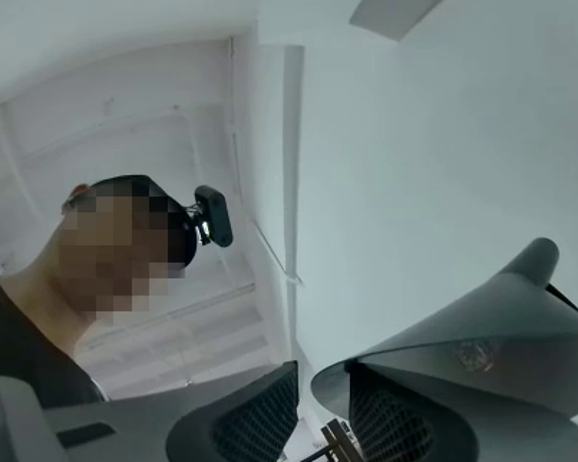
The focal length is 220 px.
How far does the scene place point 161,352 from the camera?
10.262ft

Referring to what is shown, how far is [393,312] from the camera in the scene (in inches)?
22.22

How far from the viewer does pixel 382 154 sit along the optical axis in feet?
1.592

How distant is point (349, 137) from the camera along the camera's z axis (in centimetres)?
58.1

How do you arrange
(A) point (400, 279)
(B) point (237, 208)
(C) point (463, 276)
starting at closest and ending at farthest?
1. (C) point (463, 276)
2. (A) point (400, 279)
3. (B) point (237, 208)

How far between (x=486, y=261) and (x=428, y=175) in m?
0.205

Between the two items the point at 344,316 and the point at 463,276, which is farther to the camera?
the point at 344,316

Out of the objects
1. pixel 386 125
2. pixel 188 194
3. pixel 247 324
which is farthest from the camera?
pixel 247 324

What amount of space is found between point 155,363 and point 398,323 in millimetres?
4348

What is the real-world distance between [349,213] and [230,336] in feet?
12.593

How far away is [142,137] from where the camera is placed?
143.3cm

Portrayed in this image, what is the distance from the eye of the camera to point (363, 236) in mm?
627

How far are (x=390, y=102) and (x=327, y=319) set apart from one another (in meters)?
0.996

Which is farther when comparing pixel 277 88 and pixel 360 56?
pixel 277 88

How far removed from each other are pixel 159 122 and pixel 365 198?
5.245ft

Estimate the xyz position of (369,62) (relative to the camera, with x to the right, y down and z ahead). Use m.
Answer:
(0.176, -0.414, 0.437)

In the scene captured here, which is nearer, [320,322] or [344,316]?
[344,316]

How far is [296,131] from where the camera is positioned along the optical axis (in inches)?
33.42

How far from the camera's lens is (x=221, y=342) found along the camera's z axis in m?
3.691

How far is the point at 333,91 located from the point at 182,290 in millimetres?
2911

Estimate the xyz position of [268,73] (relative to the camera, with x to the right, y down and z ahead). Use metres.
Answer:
(-0.101, -0.656, 0.825)

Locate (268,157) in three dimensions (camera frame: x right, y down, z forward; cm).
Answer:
(-10.4, -36.6, 106.7)

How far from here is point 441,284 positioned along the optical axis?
39.4 cm
